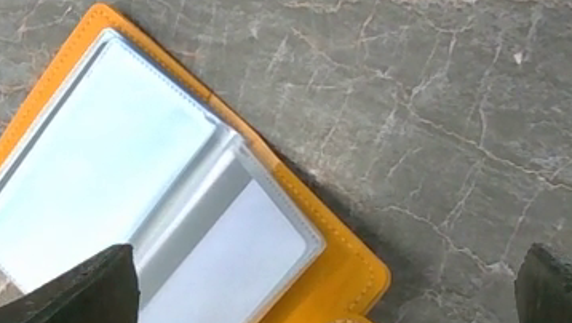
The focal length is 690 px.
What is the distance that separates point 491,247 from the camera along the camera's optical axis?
214 millimetres

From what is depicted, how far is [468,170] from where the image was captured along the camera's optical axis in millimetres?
220

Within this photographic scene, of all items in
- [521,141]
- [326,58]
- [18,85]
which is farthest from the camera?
[18,85]

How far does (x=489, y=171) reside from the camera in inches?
8.56

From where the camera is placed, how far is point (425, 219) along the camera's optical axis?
8.75 inches

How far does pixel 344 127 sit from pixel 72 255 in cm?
10.6

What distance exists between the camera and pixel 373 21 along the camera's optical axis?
0.236m

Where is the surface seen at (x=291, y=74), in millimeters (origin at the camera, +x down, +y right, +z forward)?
(-30, 3, 244)

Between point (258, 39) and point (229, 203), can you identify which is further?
point (258, 39)

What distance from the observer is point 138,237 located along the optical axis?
0.795ft

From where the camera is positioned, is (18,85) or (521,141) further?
(18,85)

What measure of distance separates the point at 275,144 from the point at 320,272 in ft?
0.169

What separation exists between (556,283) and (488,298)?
0.320 ft

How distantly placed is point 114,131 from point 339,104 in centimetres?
8.1

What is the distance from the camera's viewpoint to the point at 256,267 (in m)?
0.216

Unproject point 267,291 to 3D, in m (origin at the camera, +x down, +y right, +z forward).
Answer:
(0.040, -0.005, 0.214)

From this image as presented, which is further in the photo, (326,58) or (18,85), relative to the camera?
(18,85)

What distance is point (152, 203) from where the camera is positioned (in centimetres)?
24.2

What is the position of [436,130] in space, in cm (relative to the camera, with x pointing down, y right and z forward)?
(-1.0, 5.0, 22.5)

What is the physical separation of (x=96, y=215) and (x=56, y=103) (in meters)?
0.046

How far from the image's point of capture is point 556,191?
0.210 metres

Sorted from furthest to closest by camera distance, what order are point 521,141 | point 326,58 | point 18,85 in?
1. point 18,85
2. point 326,58
3. point 521,141

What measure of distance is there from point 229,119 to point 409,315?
3.64 inches
